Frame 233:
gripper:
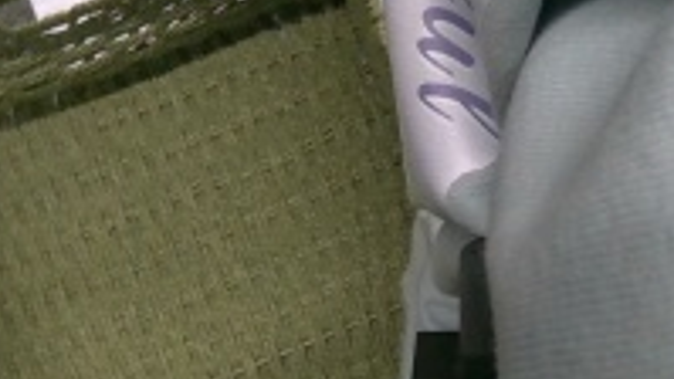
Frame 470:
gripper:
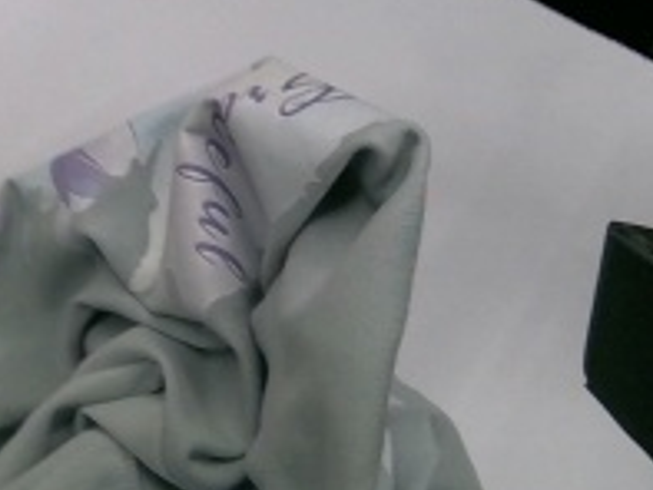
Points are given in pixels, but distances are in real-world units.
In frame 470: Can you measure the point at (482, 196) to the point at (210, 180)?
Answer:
I get 9.4 inches.
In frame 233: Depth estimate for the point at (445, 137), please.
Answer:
Looks like 5.0 inches.
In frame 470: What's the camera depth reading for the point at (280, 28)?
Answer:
Depth: 16.4 inches.
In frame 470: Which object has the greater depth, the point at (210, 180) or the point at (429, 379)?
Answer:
The point at (429, 379) lies farther out.
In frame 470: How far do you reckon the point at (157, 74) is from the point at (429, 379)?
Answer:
8.1 inches or so.
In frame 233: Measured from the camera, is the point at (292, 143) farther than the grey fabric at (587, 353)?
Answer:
Yes
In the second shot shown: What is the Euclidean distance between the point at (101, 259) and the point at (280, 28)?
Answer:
Somewhere around 10.3 inches.
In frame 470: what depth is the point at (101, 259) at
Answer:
7.6 inches from the camera.
